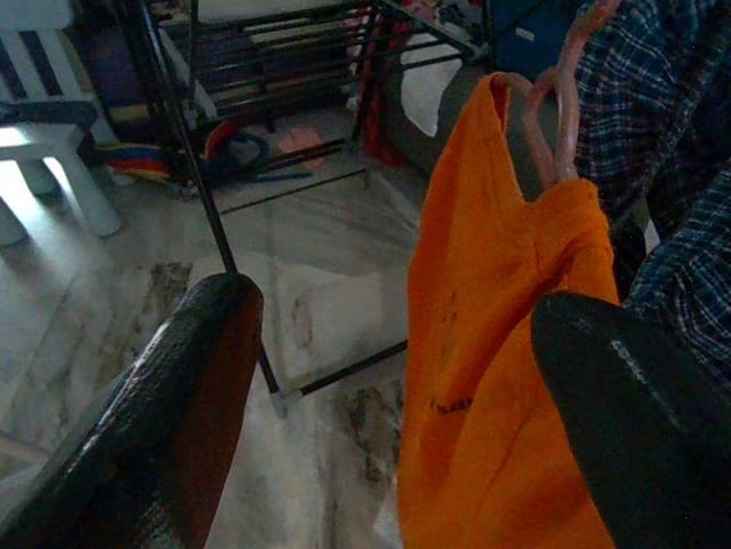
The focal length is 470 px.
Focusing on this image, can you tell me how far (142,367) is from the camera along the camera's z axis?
0.216ft

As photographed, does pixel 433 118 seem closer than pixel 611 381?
No

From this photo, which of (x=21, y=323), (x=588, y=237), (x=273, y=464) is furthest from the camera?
(x=21, y=323)

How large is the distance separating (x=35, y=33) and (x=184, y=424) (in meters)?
1.371

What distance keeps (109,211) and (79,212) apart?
15.3 centimetres

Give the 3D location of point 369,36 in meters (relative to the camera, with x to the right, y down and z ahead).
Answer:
(0.003, -0.580, 1.134)

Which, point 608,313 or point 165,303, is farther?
point 165,303

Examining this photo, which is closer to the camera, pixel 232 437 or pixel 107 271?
pixel 232 437

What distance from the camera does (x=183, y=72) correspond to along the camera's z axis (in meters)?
0.747

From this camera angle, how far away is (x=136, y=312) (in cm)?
101.8

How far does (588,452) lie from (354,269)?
1.018 m

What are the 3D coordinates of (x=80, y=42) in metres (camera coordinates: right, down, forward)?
(-0.711, -0.571, 1.149)

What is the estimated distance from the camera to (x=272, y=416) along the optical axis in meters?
0.859

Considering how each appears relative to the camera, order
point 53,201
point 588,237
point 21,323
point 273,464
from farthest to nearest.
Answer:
1. point 53,201
2. point 21,323
3. point 273,464
4. point 588,237

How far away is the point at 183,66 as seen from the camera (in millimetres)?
748

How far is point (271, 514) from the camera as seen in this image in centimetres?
75.4

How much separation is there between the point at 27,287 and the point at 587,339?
128.3 centimetres

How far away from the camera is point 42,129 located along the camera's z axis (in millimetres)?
1048

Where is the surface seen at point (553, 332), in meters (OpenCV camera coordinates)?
(0.037, 0.011, 0.092)

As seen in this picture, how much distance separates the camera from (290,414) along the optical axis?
0.862m

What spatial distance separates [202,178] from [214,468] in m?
0.654

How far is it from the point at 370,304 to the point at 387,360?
0.465 ft

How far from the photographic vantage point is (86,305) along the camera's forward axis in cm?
103.1
